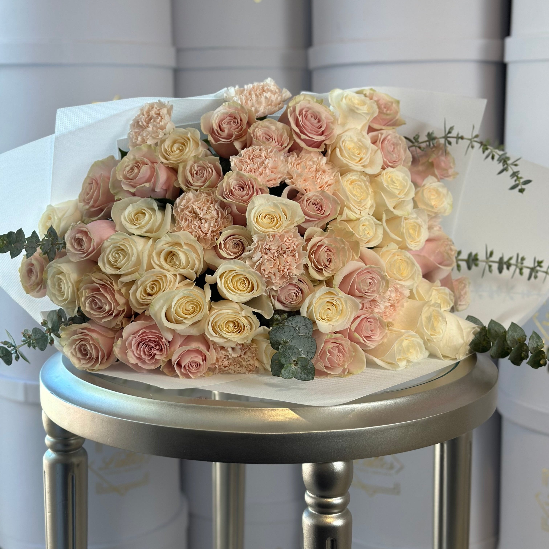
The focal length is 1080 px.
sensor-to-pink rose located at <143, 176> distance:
39 in.
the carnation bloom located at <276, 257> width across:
2 in.
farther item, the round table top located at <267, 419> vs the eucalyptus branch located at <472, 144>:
The eucalyptus branch.
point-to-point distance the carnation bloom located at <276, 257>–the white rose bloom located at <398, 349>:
6 in.
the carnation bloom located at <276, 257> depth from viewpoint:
37 in.
